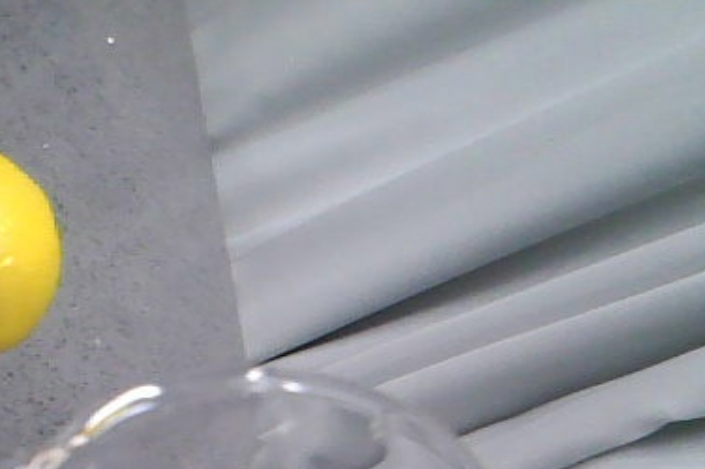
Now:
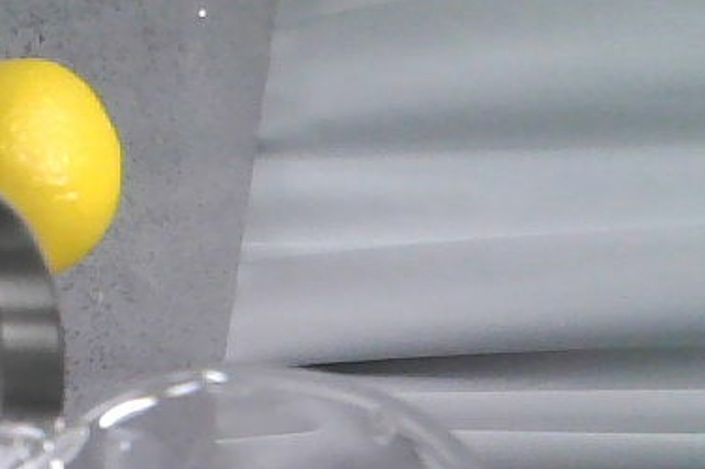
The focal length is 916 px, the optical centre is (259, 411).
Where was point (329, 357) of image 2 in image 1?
[345, 319]
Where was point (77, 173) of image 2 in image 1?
[7, 238]
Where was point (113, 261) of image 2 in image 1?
[100, 303]
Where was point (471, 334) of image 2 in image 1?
[473, 247]
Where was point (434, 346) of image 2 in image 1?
[441, 271]
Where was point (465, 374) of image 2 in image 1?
[482, 287]
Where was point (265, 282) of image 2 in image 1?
[261, 269]
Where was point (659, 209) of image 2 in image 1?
[616, 56]
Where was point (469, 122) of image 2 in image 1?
[403, 44]
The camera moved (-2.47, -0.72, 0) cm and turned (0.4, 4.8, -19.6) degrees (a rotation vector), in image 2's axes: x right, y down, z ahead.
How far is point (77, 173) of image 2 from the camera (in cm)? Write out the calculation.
Same point in image 1: (7, 238)
Lens distortion: small
With the camera's turn undone = (7, 238) rotated by (-0.4, -4.8, 19.6) degrees = (-2, 151)
Disparity in x = -2 − 77 = -79 px
Pixels from centre = -2 − 259 = -261 px
Depth = (focal length × move right − pixels from centre × move ahead) / disparity = (916 × (-2.47) − (-261) × 0) / (-79) = (-2262.52 − 0) / (-79) = -2262.52 / (-79) = 28.6 cm
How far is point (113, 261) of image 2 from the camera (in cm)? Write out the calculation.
Same point in image 1: (100, 303)
Lens distortion: small
With the camera's turn undone = (100, 303) rotated by (-0.4, -4.8, 19.6) degrees = (67, 247)
Disparity in x = 67 − 113 = -46 px
Pixels from centre = 67 − 259 = -192 px
Depth = (focal length × move right − pixels from centre × move ahead) / disparity = (916 × (-2.47) − (-192) × 0) / (-46) = (-2262.52 − 0) / (-46) = -2262.52 / (-46) = 49.2 cm
